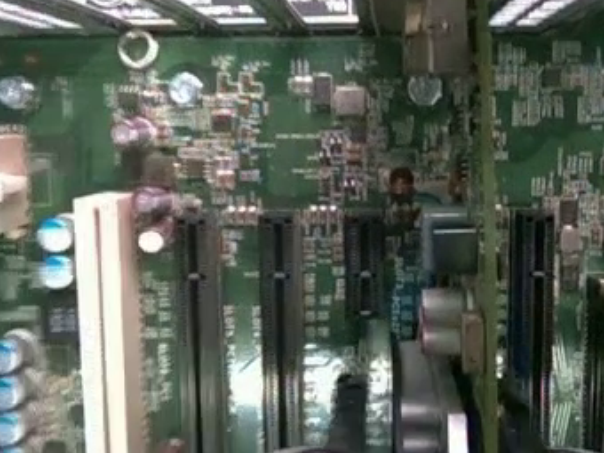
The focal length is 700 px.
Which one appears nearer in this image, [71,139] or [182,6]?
[182,6]

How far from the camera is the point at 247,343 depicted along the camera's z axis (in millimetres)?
180

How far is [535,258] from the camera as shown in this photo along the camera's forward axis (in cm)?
16.2

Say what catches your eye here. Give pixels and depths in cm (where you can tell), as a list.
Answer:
- gpu (484, 281)
- motherboard (283, 123): 17.2 cm

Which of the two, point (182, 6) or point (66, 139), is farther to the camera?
point (66, 139)

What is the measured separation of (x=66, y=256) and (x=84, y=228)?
0.043 feet

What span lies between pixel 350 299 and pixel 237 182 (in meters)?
0.040

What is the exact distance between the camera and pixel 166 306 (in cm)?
18.1

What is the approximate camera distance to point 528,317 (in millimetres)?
164

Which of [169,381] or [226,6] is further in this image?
[169,381]

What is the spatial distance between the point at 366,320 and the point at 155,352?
2.11 inches

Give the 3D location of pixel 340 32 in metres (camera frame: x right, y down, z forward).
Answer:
(0.009, -0.046, 0.165)

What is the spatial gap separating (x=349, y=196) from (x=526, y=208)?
0.044 m

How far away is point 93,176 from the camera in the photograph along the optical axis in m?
0.178

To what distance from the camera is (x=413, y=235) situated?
6.77 inches

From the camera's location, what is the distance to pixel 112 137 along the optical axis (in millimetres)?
176

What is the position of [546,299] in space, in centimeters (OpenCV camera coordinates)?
(5.8, 1.7, 16.2)

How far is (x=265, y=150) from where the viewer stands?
0.568ft
